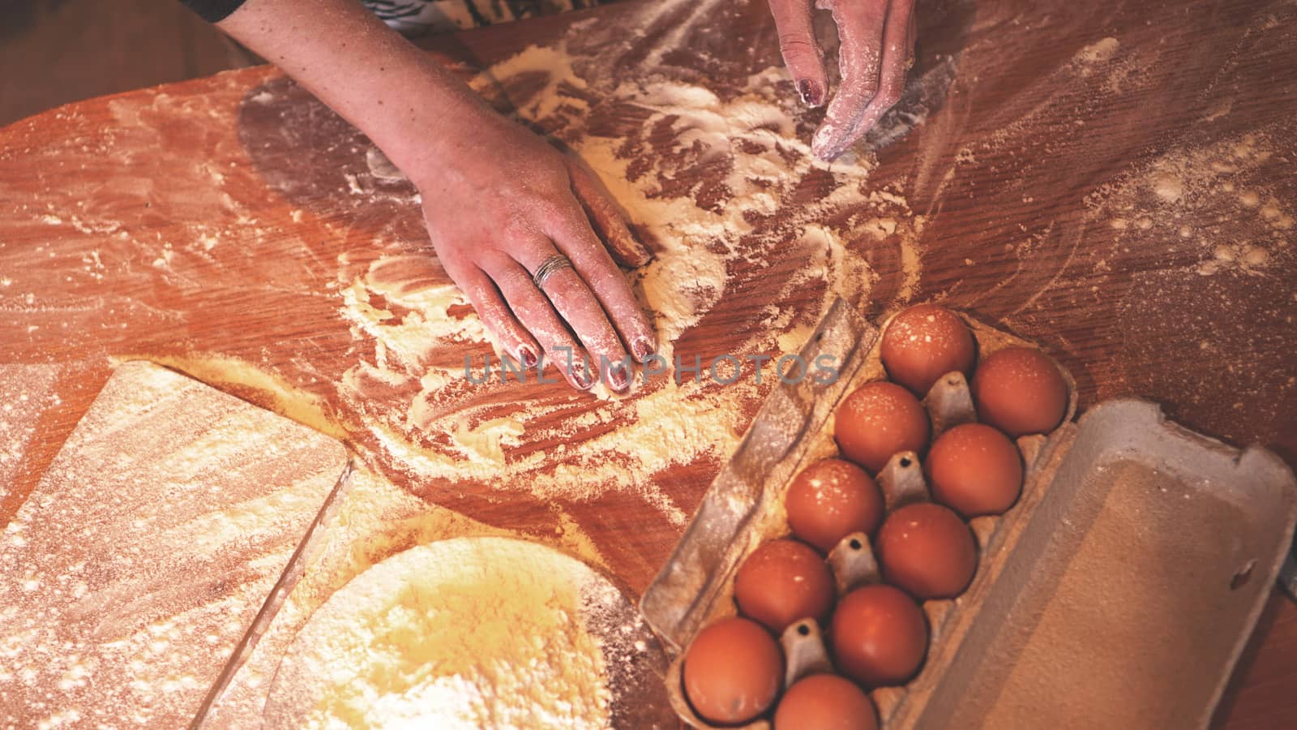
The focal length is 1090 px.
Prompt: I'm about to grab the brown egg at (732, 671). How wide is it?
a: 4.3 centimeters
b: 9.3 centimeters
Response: a: 4.3 centimeters

